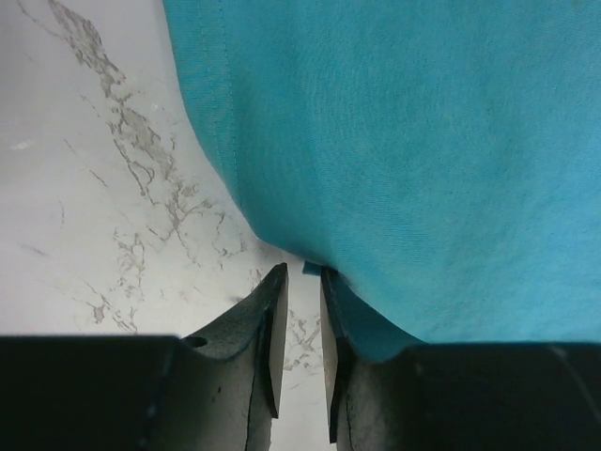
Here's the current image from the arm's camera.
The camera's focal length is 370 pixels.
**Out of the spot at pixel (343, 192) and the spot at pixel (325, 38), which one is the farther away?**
the spot at pixel (343, 192)

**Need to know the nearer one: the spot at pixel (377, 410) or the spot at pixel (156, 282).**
I'd say the spot at pixel (377, 410).

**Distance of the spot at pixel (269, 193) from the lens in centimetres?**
The spot at pixel (269, 193) sits about 13.9 centimeters away.

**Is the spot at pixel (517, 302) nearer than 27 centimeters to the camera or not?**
yep

